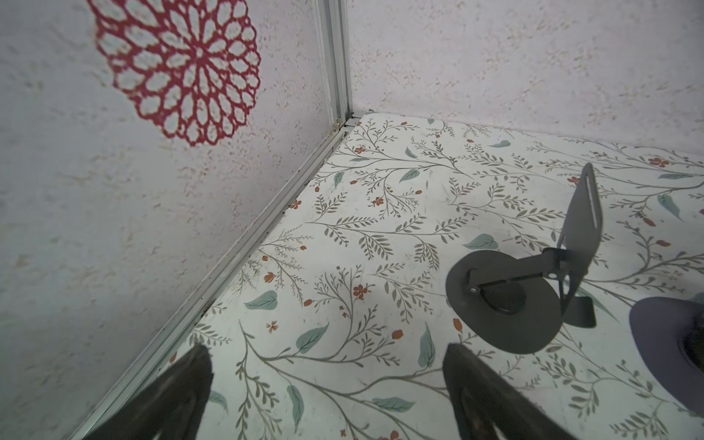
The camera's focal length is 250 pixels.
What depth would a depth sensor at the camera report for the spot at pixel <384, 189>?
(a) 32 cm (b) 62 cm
(a)
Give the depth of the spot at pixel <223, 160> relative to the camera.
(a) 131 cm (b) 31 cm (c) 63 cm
(b)
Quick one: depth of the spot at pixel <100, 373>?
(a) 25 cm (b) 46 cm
(a)
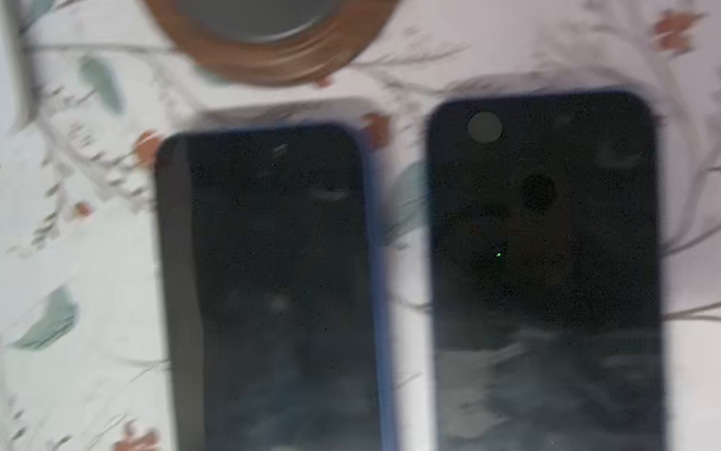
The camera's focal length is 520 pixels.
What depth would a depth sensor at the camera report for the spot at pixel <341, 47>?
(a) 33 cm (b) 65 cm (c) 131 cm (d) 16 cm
(d)
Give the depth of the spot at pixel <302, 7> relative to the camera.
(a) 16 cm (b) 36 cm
(a)
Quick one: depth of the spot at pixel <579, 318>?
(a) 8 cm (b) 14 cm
(b)
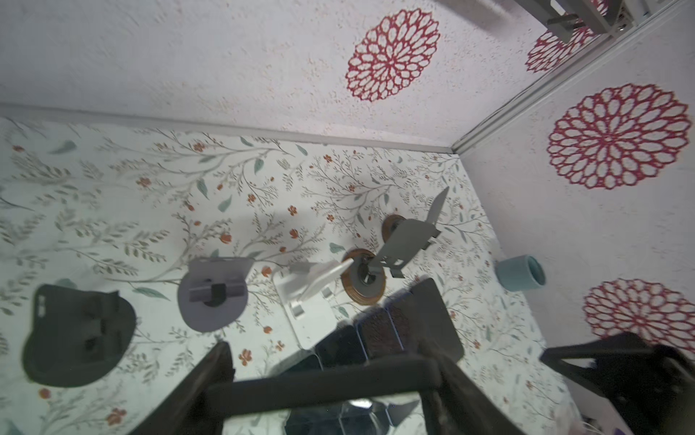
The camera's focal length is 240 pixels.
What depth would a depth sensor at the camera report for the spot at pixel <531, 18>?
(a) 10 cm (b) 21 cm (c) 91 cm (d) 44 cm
(d)
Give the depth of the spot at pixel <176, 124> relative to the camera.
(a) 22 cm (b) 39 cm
(b)
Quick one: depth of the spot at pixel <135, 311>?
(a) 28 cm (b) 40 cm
(a)
